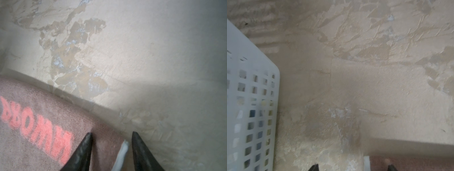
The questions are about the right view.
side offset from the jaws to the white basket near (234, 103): Left 9.3 cm.
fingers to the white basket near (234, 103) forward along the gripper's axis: 1.6 cm.
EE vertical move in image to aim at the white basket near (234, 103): Up.
